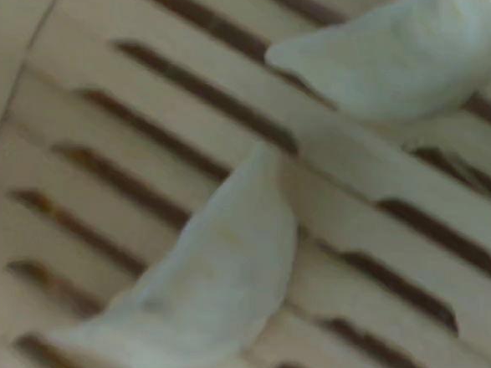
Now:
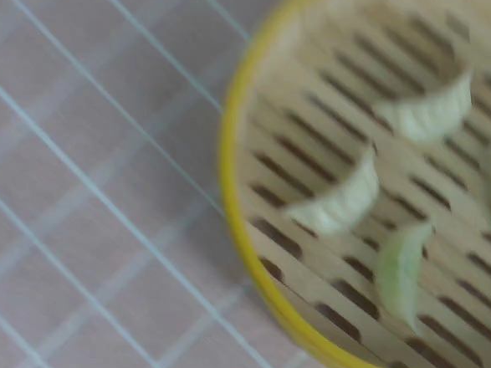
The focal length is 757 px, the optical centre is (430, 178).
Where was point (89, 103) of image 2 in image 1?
out of view
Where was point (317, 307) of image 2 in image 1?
out of view
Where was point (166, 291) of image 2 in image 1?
out of view
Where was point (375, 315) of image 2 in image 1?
out of view
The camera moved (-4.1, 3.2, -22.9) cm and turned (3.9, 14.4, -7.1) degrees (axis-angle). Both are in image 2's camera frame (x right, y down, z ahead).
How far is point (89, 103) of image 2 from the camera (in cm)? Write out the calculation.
In image 1: out of view, so can't triangulate
Depth ≈ 38.3 cm
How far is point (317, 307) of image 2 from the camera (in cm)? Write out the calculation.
In image 1: out of view, so can't triangulate
Depth ≈ 35.9 cm
